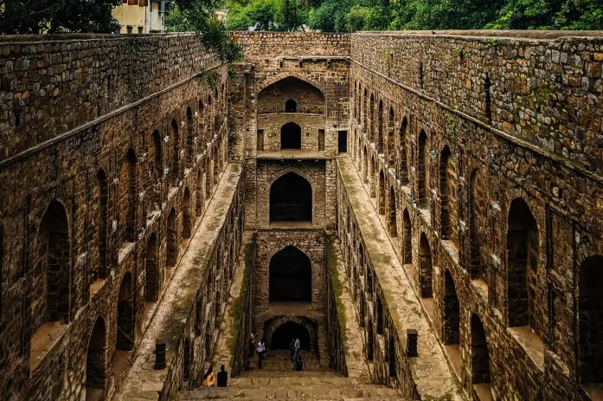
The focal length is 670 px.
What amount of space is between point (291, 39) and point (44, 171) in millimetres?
24798

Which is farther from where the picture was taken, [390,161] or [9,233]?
[390,161]

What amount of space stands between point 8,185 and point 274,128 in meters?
25.7

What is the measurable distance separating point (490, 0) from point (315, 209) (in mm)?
12194

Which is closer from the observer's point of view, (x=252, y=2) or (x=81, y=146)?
(x=81, y=146)

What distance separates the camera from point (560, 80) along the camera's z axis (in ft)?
23.6

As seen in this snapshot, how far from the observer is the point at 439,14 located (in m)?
27.9

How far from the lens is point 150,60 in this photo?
14.7 m

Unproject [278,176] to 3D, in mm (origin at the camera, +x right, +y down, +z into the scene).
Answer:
(-1127, -1169, 32376)

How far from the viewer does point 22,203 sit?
783cm

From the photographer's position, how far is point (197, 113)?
2124cm

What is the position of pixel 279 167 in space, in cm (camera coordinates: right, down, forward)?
(-104, -158, 3231)

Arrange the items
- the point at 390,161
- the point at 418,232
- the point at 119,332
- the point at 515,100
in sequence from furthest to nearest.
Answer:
the point at 390,161 → the point at 418,232 → the point at 119,332 → the point at 515,100

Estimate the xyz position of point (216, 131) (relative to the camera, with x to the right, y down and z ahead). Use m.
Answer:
(-3.43, -2.80, 27.14)

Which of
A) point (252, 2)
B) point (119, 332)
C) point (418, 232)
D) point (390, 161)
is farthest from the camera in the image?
point (252, 2)

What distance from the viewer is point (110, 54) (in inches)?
452

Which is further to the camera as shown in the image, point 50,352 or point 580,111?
point 50,352

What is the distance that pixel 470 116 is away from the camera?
10670mm

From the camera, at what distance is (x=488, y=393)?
33.6ft

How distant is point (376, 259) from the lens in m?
17.6

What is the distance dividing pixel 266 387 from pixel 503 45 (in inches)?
360

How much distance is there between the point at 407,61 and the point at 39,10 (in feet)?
33.3

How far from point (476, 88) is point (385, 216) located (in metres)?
9.93
